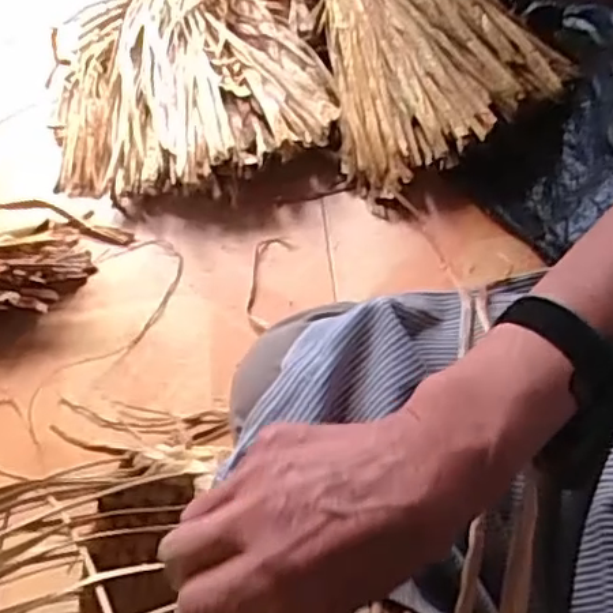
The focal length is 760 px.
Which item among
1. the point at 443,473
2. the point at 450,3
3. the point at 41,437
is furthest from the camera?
the point at 450,3

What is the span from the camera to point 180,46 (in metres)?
1.282

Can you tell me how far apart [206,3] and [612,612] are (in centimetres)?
116.7

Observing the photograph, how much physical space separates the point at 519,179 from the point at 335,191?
0.286 metres

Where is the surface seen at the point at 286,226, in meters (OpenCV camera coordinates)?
(-0.030, -0.124, 1.183)

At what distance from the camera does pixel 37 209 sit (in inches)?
49.77

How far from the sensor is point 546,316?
0.388m

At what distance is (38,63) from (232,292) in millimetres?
665

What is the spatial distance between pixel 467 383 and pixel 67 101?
3.812ft

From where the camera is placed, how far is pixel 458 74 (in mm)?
1135

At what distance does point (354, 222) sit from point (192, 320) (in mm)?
285

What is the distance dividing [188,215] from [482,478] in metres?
0.943

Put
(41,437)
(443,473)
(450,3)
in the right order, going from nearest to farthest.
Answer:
(443,473)
(41,437)
(450,3)

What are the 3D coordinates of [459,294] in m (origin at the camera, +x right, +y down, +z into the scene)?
(0.111, -0.008, 0.547)

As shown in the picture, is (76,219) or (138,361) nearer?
(138,361)

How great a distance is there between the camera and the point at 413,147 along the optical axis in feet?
3.714

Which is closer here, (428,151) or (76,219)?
(428,151)

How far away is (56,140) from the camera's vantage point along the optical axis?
133.1 centimetres

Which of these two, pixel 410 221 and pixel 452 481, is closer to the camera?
pixel 452 481

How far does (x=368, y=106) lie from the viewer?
1.170 metres

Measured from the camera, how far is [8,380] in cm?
112.0

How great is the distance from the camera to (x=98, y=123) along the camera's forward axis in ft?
4.272

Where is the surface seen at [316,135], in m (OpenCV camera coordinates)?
(0.016, -0.262, 1.159)
